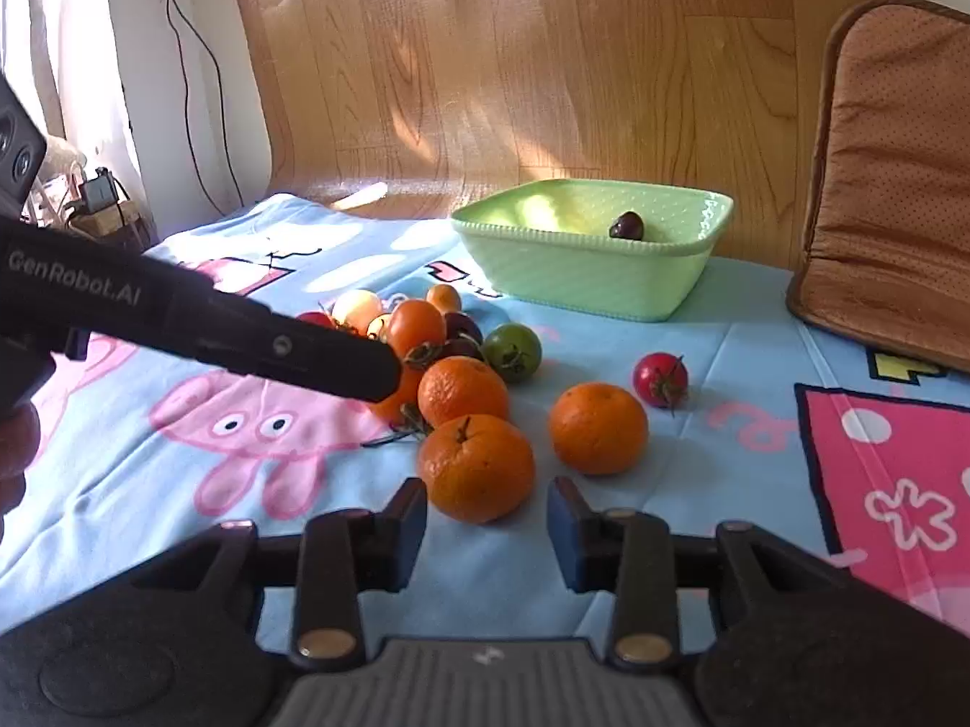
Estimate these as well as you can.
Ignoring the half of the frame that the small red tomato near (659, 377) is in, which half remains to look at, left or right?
left
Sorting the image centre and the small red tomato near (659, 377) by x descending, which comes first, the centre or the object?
the object
